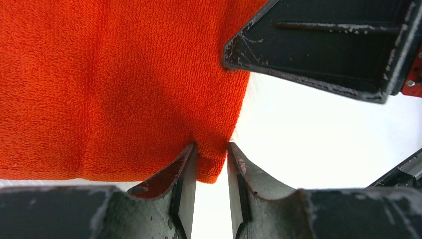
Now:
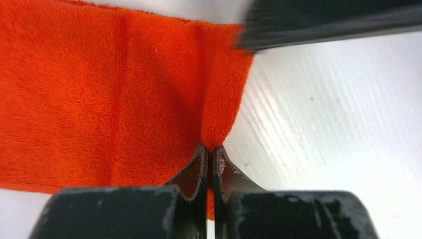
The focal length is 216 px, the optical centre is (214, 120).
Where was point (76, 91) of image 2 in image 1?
[31, 43]
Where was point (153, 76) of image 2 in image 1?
[144, 37]
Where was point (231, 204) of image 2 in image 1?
on the gripper
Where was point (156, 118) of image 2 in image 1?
[145, 88]
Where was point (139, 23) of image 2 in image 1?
out of view
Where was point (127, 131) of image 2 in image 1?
[107, 102]
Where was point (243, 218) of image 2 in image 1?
on the gripper
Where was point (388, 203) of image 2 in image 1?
[333, 169]
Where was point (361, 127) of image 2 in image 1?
[326, 107]
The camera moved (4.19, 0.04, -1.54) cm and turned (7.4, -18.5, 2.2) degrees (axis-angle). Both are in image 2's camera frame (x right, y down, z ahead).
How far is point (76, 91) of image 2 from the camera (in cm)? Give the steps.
Match in image 1: (31, 43)
Lens distortion: small
Corrected for the turn = (31, 43) rotated by (-7.4, 18.5, -2.2) degrees = (130, 88)
Shift in x = 130 - 76 = 54 px
Pixels from centre = 130 - 214 = -84 px
Depth = (focal length * move right - pixels from centre * move ahead) / shift = (216 * 4.19 - (-84) * (-1.54)) / 54 = (905.04 - 129.36) / 54 = 775.68 / 54 = 14.4 cm
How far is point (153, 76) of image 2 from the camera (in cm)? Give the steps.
Match in image 1: (144, 37)
Lens distortion: small
Corrected for the turn = (144, 37) rotated by (-7.4, 18.5, -2.2) degrees = (215, 72)
Shift in x = 215 - 153 = 62 px
Pixels from centre = 215 - 214 = 1 px
Depth = (focal length * move right - pixels from centre * move ahead) / shift = (216 * 4.19 - 1 * (-1.54)) / 62 = (905.04 - (-1.54)) / 62 = 906.58 / 62 = 14.6 cm
